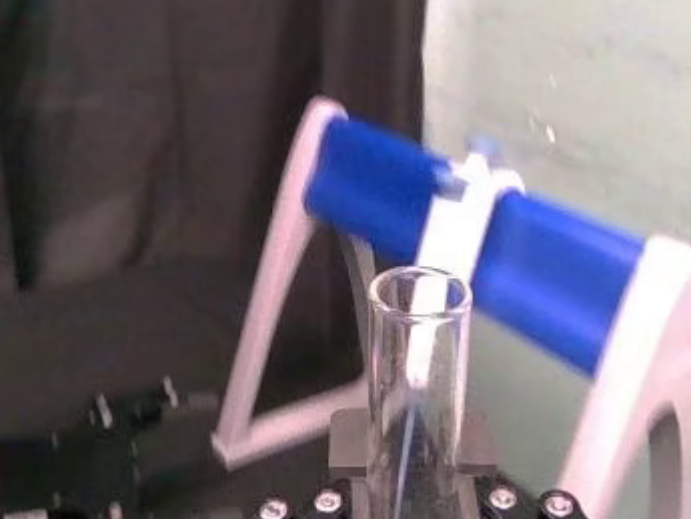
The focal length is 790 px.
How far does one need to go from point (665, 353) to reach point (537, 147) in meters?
0.561

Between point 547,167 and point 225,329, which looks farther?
point 547,167

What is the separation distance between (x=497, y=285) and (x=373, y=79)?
1.749 feet

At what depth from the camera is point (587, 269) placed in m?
0.384

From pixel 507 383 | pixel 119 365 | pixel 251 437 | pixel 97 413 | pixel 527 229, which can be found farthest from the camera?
pixel 507 383

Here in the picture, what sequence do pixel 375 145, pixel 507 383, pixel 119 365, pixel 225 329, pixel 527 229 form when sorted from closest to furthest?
pixel 527 229, pixel 375 145, pixel 119 365, pixel 225 329, pixel 507 383

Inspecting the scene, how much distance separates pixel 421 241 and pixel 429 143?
570 mm

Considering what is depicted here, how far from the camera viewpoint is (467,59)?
0.929m

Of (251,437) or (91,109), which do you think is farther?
(91,109)

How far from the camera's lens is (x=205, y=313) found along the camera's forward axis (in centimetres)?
80.8

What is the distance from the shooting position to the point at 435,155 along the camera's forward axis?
0.474 metres

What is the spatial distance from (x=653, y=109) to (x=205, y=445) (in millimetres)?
522

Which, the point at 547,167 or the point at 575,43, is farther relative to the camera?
the point at 547,167

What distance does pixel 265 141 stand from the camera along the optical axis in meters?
0.888

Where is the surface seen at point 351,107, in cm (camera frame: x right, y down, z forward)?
(0.7, -17.8, 90.7)

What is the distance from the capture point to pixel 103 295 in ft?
2.697

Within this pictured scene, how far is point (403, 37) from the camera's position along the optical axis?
2.966ft

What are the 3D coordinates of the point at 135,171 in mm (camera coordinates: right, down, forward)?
(-225, -95, 839)

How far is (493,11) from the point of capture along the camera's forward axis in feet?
2.890

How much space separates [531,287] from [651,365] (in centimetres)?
7.6

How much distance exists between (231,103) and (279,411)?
350 mm

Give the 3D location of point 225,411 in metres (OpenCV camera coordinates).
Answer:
(-0.093, 0.117, 0.622)

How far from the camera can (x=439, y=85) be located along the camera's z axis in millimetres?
975
